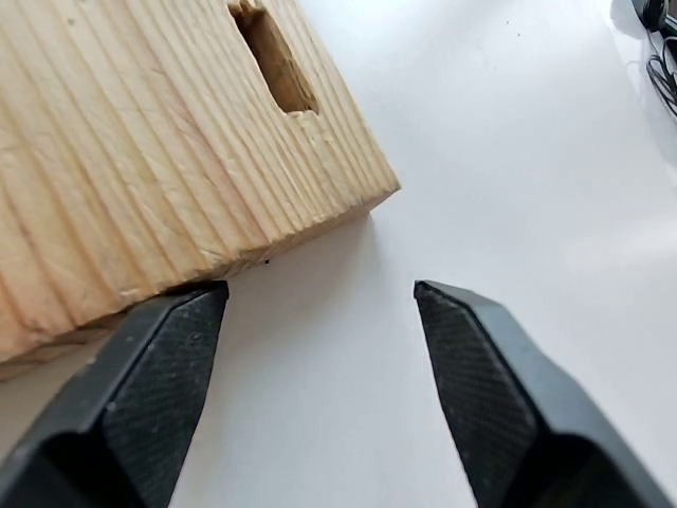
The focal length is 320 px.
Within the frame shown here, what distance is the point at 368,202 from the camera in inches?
4.56

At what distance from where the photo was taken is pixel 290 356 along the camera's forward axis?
10.6cm

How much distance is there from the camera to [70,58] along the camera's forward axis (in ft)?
0.251

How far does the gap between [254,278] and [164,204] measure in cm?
3.8

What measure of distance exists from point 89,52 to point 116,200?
4.0cm

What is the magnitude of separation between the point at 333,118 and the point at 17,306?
102 millimetres

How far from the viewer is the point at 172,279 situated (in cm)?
7.6

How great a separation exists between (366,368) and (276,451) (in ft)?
0.133

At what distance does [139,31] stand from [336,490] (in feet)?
0.476

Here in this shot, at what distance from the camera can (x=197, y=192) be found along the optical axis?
8.4 cm

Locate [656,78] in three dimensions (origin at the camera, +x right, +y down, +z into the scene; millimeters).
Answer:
(465, -274, 443)

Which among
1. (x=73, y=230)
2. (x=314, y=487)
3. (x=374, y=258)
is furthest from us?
(x=374, y=258)

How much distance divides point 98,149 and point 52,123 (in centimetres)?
1.1

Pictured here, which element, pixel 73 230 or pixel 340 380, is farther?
pixel 340 380

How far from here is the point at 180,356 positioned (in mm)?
72

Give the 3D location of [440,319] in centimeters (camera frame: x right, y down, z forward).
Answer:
(2.9, 1.2, 8.3)

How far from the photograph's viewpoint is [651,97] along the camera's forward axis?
0.402 metres

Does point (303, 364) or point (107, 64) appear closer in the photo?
point (107, 64)

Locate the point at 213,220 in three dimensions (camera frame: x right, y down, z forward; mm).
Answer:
(-30, -13, 84)

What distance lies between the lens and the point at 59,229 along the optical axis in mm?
68

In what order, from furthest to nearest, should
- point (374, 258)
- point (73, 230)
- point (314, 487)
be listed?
point (374, 258)
point (314, 487)
point (73, 230)

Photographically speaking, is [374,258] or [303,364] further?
[374,258]

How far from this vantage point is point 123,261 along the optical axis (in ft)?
0.237
